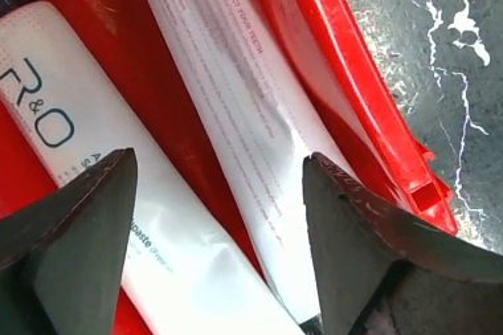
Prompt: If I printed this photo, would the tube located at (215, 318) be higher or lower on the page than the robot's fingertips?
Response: lower

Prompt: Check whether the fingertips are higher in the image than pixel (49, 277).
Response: yes

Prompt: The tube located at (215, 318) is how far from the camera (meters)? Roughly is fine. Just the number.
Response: 0.17

